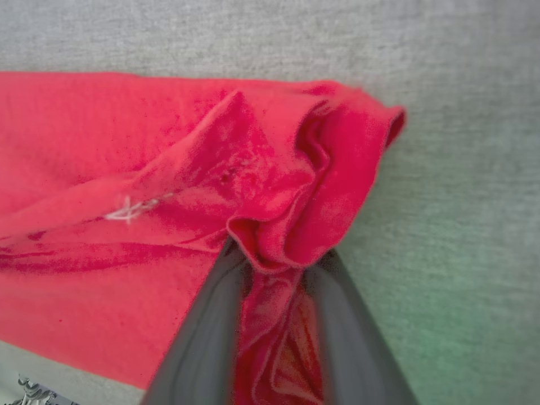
**Guess how far point <187, 50> is from the lens.
[a] 37.7 cm
[b] 23.8 cm
[c] 15.0 cm
[d] 9.5 cm**
d

**Which one is closer to the lens, point <433, 274> or point <35, 66>, in this image?
[a] point <35, 66>
[b] point <433, 274>**
b

**depth check: point <494, 54> vs point <385, 315>, which is farther
[a] point <385, 315>
[b] point <494, 54>**
a

**Estimate depth: point <484, 297>.
[a] 1.1 cm
[b] 7.9 cm
[c] 4.1 cm
[d] 2.1 cm**
b

**I'd like the distance from the camera to point <299, 346>.
[a] 18.0 cm
[b] 9.4 cm**
b

**Straight-line distance, point <35, 66> to point <299, 346>?
[a] 16.2 cm
[b] 29.0 cm**
a

**Please give distance of point <494, 54> from point <187, 50>.
[a] 6.2 cm
[b] 9.3 cm**
b

